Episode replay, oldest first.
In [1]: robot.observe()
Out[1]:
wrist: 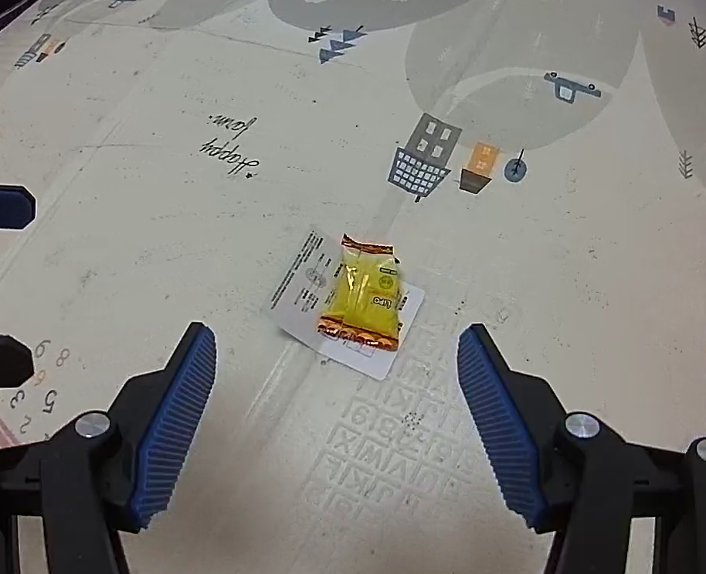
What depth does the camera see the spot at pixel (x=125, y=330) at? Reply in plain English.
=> The camera is separated from the spot at pixel (x=125, y=330) by 434 millimeters.
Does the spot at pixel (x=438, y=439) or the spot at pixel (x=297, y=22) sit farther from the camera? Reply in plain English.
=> In terms of distance to the camera, between the spot at pixel (x=438, y=439) and the spot at pixel (x=297, y=22) the larger belongs to the spot at pixel (x=297, y=22).
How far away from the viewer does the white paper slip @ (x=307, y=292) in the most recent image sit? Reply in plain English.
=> Relative to the camera, the white paper slip @ (x=307, y=292) in the most recent image sits at a depth of 402 millimeters.
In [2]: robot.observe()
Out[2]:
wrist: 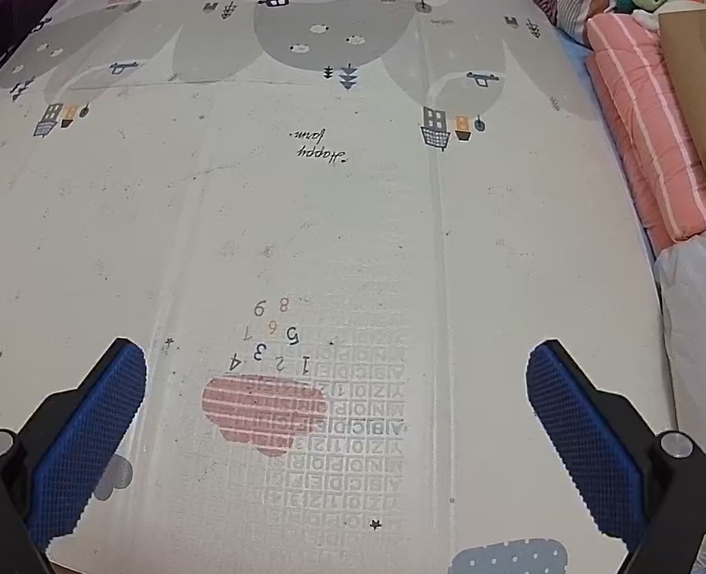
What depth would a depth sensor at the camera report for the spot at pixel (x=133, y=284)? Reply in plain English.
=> The spot at pixel (x=133, y=284) has a depth from the camera of 678 millimeters.
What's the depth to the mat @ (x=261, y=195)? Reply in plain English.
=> The depth at the mat @ (x=261, y=195) is 762 millimeters.
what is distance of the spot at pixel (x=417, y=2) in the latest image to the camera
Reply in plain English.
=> The spot at pixel (x=417, y=2) in the latest image is at a depth of 1083 millimeters.
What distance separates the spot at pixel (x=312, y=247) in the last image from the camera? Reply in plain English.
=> Seen from the camera, the spot at pixel (x=312, y=247) in the last image lies at a depth of 724 millimeters.
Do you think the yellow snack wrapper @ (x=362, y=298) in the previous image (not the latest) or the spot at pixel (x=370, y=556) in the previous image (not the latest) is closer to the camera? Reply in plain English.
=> When the yellow snack wrapper @ (x=362, y=298) in the previous image (not the latest) and the spot at pixel (x=370, y=556) in the previous image (not the latest) are compared by distance to the camera, the closer is the spot at pixel (x=370, y=556) in the previous image (not the latest).
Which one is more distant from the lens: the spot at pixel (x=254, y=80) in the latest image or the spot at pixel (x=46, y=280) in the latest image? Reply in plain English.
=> In terms of distance to the camera, between the spot at pixel (x=254, y=80) in the latest image and the spot at pixel (x=46, y=280) in the latest image the larger belongs to the spot at pixel (x=254, y=80) in the latest image.
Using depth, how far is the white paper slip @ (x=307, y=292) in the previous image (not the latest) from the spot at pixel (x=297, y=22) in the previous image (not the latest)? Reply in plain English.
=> The distance of the white paper slip @ (x=307, y=292) in the previous image (not the latest) from the spot at pixel (x=297, y=22) in the previous image (not the latest) is about 430 millimeters.
